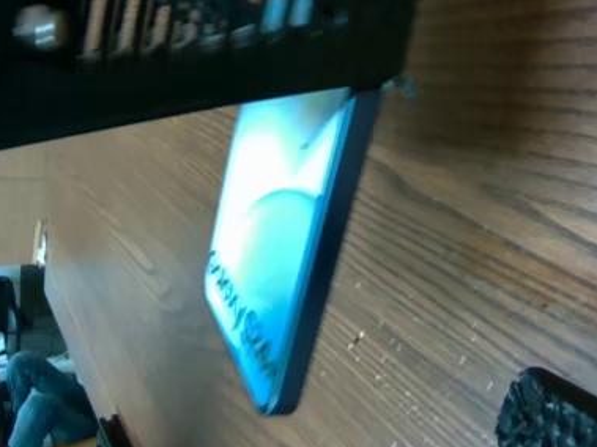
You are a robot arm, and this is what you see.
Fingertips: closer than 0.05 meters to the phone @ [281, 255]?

Yep.

